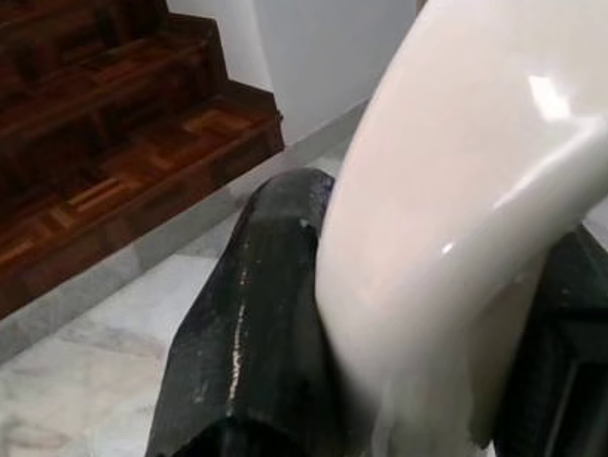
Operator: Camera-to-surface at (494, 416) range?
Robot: ~7.3cm
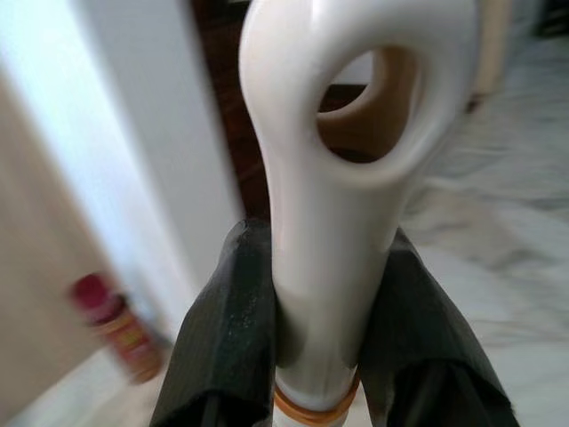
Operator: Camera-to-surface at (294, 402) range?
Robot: ~8.2cm
